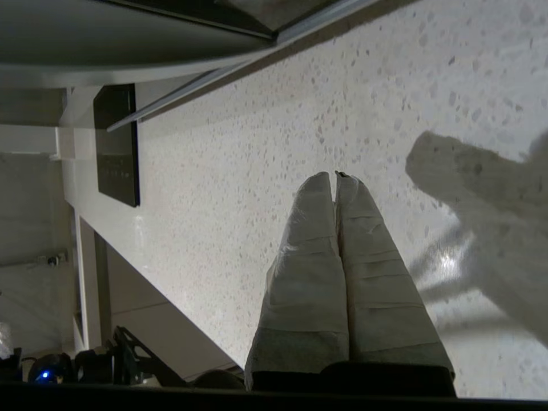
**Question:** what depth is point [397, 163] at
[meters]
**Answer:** It's about 0.154 meters away.

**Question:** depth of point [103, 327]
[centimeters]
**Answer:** The depth is 117.3 centimeters.

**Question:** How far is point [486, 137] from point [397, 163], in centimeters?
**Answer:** Roughly 3.9 centimeters in a straight line.

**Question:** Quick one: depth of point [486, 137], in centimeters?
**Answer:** Roughly 12.2 centimeters from the viewpoint.

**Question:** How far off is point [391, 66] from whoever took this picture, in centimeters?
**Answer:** It's roughly 15.2 centimeters from the lens.

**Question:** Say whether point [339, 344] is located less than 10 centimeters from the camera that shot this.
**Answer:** Yes.

